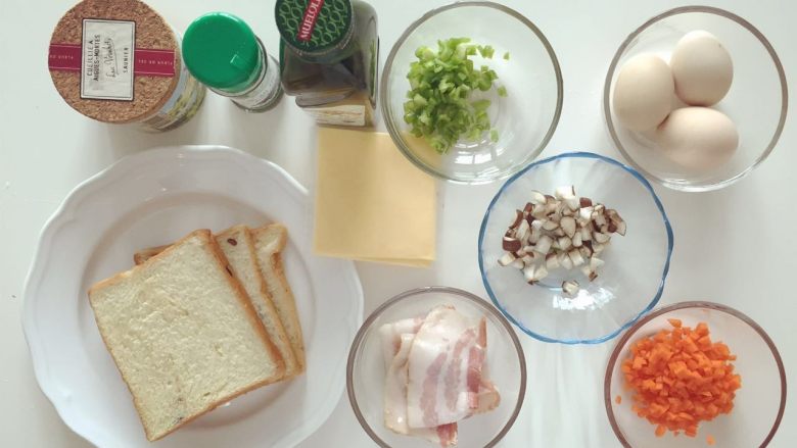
grip width for the yellow cheese slice: 9 cm
the glass bowl near (x=621, y=256) real width: 13 cm
sensor-to-yellow cheese slice distance: 58 cm
the sliced white bread near (x=183, y=334) aperture needed: 10 cm
the glass bowl of eggs near (x=695, y=98) est. width: 12 cm
